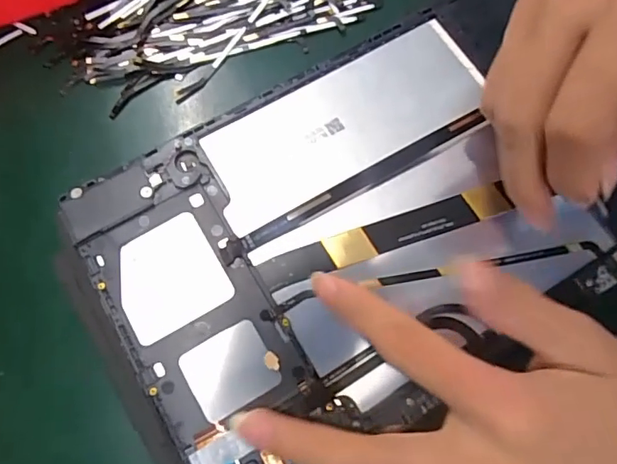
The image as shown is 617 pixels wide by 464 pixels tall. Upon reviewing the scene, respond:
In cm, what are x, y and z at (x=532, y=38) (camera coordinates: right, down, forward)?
(7.6, -6.6, 17.8)

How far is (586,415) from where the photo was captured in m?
0.17

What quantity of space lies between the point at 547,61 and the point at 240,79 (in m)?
0.17

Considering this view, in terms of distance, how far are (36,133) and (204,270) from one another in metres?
0.15

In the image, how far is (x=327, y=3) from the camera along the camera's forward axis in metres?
0.31

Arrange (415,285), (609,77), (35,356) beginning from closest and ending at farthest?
1. (609,77)
2. (415,285)
3. (35,356)

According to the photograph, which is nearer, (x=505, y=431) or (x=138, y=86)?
(x=505, y=431)

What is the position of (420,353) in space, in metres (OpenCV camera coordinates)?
(0.039, 0.042, 0.190)

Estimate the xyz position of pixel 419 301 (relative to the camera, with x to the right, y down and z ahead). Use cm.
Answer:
(4.4, 2.7, 21.6)

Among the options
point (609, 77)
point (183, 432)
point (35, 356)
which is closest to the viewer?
point (609, 77)

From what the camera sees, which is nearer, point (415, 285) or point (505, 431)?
point (505, 431)

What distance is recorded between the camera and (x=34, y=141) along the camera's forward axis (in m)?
0.28

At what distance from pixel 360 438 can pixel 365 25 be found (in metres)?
0.23

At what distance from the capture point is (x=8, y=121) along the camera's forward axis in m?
0.28

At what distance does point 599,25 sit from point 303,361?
150 millimetres

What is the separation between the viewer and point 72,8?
0.30 meters

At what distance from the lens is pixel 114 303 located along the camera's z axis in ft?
0.68

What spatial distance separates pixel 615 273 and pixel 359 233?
105 mm

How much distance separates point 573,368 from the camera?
0.608 feet

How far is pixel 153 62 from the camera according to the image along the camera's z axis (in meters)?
0.29

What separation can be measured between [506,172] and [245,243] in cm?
10.3

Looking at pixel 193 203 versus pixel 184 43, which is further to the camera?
pixel 184 43

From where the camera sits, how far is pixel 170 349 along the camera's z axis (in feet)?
0.67
